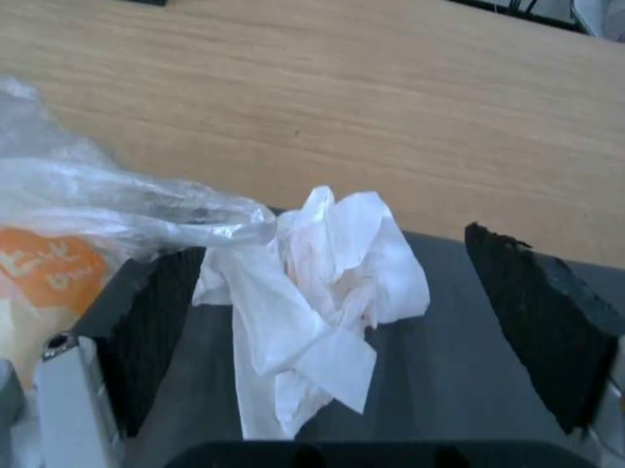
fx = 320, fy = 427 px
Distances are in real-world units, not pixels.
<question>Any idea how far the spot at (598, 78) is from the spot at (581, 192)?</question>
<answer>0.164 m</answer>
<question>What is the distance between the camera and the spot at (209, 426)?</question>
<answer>0.110 m</answer>
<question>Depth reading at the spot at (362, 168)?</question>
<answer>0.186 m</answer>
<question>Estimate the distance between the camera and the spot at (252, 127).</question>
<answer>0.187 m</answer>
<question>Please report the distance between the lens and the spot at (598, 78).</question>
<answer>0.307 m</answer>
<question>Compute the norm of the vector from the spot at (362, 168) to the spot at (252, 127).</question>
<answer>0.067 m</answer>
